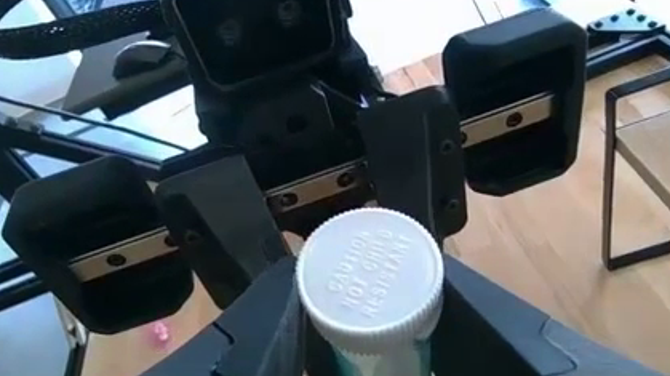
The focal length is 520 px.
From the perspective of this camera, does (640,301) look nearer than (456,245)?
Yes

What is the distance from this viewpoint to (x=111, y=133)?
630 millimetres

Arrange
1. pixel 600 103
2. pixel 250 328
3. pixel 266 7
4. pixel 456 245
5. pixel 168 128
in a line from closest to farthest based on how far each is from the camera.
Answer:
1. pixel 250 328
2. pixel 266 7
3. pixel 456 245
4. pixel 600 103
5. pixel 168 128

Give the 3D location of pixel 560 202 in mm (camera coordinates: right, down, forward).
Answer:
(214, 14, 498)

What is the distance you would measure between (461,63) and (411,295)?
10.6cm

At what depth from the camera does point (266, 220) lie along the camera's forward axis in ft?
0.517

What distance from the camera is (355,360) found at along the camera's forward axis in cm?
9.4

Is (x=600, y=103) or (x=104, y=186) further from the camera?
(x=600, y=103)

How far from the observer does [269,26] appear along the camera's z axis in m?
0.147

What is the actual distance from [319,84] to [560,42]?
0.258 feet

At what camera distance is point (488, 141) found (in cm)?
18.7

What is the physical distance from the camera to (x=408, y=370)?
98mm

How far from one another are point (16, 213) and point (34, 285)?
23.57 inches

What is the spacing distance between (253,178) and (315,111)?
2.9 cm

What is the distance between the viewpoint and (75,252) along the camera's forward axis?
15.5 centimetres

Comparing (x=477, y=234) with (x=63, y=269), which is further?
(x=477, y=234)

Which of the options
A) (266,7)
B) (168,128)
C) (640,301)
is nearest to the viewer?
(266,7)

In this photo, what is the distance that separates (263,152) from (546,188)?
1.378ft

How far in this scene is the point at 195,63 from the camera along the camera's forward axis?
14.9cm

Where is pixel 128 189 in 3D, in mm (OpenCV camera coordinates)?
(-60, 0, 149)

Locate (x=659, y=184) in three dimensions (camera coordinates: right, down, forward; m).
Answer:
(0.187, -0.002, 0.303)

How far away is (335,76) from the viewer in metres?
0.169

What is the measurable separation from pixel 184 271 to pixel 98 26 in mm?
82
